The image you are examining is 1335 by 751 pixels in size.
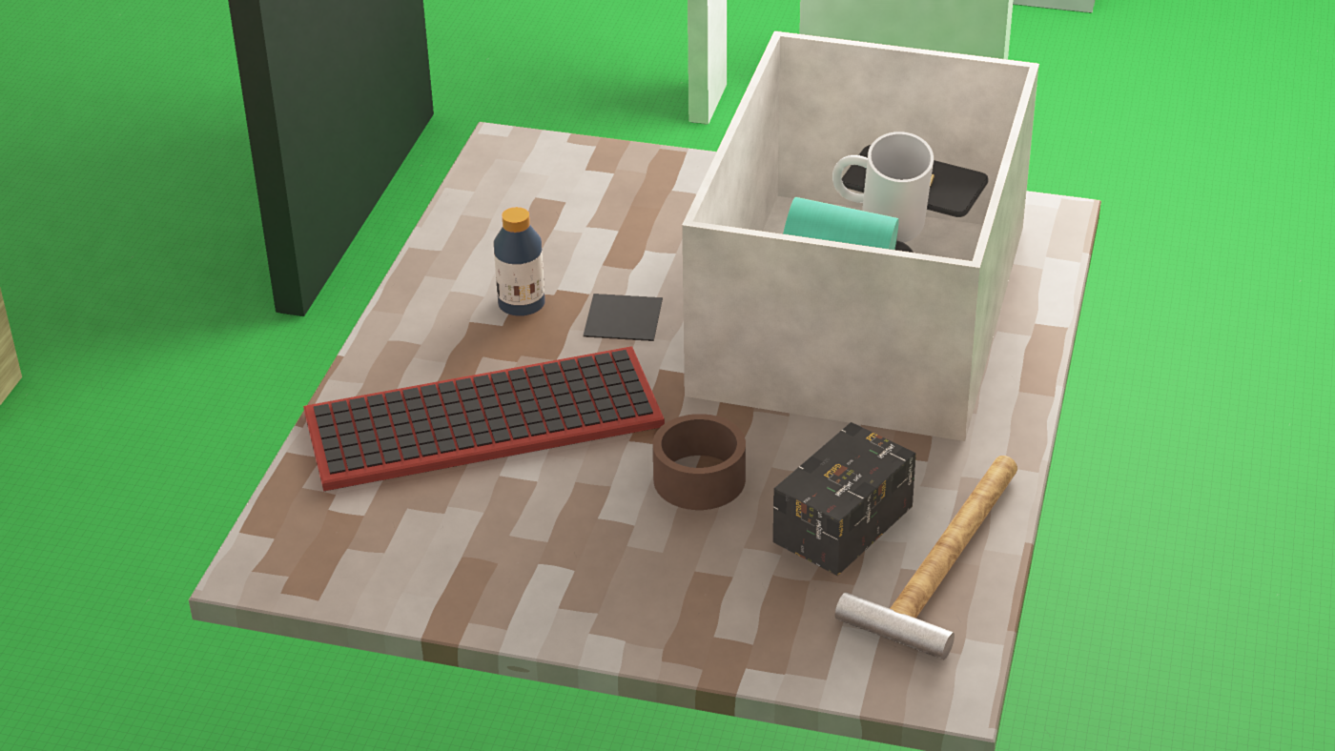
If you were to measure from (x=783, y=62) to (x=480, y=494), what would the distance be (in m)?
0.65

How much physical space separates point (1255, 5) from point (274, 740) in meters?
2.48

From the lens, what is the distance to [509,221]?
2.47 metres

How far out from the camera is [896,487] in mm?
2224

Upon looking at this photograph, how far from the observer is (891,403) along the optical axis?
2.35 m

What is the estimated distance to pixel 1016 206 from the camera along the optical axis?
2.53m

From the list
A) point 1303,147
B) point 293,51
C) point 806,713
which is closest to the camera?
point 806,713

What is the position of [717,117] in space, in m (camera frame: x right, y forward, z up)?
(0.090, 4.078, 0.462)

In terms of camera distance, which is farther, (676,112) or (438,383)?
(676,112)

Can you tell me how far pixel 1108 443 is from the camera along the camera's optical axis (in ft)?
10.99

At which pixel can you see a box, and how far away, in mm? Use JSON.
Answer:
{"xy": [843, 497], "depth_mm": 2177}

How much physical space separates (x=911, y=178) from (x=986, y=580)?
1.729 ft

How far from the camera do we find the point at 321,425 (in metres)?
2.36

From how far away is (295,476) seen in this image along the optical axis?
232.4cm

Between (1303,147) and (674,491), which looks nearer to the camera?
(674,491)

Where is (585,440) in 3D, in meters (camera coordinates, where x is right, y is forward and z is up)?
(-0.085, 2.357, -0.068)

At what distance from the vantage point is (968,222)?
104.68 inches

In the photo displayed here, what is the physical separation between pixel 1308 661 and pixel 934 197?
0.93 metres
